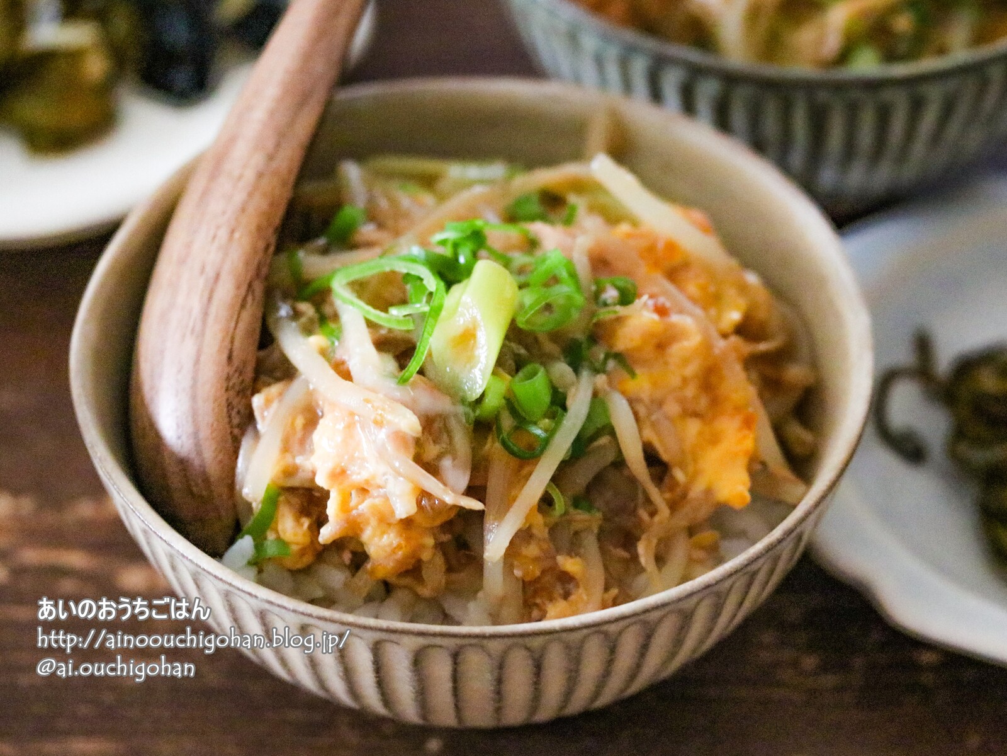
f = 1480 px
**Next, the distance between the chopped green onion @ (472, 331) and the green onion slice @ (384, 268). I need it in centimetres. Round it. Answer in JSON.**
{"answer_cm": 2}

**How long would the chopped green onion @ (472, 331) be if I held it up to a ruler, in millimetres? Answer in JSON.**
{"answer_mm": 23}

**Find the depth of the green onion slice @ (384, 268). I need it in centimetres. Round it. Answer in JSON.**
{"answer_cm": 26}

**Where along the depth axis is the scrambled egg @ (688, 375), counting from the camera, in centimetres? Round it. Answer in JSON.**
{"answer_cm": 26}

